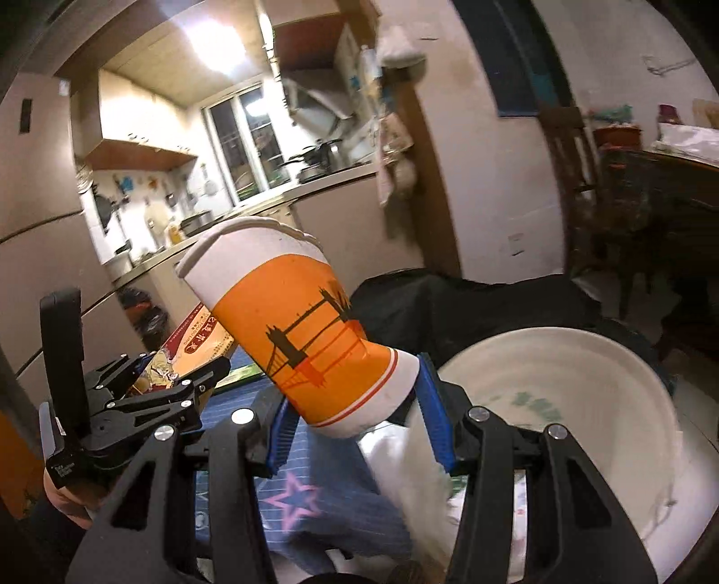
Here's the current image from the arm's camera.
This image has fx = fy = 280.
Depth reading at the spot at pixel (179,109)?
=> The depth is 195.4 centimetres.
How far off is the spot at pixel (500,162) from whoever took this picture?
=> It's about 92.2 centimetres away.
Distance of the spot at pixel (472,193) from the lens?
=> That's 95.1 centimetres.
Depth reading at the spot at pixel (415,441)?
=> The depth is 19.8 centimetres.
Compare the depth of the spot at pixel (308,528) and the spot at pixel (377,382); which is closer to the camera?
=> The spot at pixel (377,382) is nearer the lens.
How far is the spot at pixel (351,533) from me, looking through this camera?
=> 18.3 centimetres.
